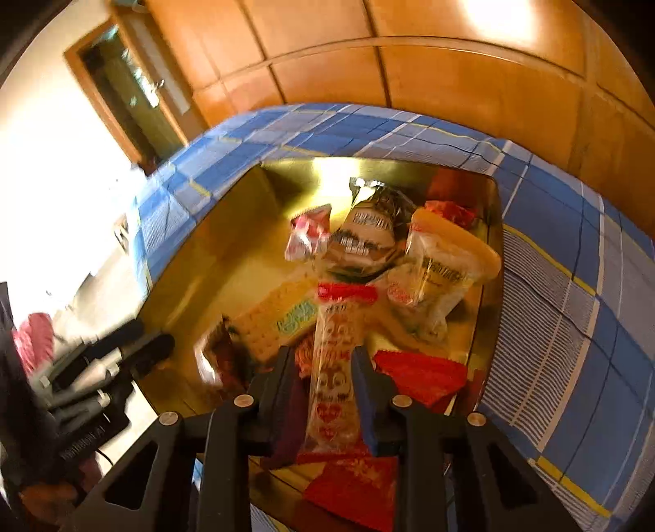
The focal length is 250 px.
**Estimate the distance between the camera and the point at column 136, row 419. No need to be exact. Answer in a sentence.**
The point at column 136, row 419 sits about 82 centimetres away.

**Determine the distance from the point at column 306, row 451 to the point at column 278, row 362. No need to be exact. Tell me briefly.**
Estimated: 6 centimetres.

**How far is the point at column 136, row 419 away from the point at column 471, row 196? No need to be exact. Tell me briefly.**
138 centimetres or so.

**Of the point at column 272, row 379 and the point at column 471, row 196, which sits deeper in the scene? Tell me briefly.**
Looks like the point at column 471, row 196.

